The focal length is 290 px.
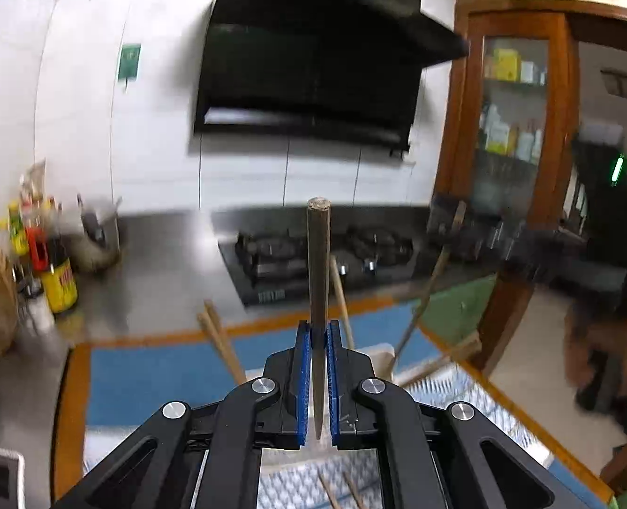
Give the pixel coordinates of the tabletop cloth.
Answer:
[152,374]

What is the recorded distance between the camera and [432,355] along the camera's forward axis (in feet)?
1.74

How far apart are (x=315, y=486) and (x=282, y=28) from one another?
1136 mm

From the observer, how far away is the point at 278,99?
2.827 ft

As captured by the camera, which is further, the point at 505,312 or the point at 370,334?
the point at 505,312

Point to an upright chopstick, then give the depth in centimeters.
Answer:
(317, 272), 9.8 centimeters

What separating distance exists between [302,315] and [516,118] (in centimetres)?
127.6

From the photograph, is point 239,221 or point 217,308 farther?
point 239,221

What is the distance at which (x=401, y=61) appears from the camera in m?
0.95

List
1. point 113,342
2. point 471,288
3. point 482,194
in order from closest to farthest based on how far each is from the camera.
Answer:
point 113,342 → point 471,288 → point 482,194

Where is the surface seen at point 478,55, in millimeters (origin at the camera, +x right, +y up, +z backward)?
(821, 1006, -1020)

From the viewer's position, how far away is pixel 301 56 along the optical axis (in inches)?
31.89

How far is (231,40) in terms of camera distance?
0.69 m

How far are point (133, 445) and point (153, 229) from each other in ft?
3.30

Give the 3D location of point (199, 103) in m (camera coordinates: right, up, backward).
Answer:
(-0.358, 0.472, -0.767)

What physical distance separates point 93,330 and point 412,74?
4.595 ft

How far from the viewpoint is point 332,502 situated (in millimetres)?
257

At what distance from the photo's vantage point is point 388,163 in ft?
4.10

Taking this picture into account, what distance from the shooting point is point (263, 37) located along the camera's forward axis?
2.388 ft
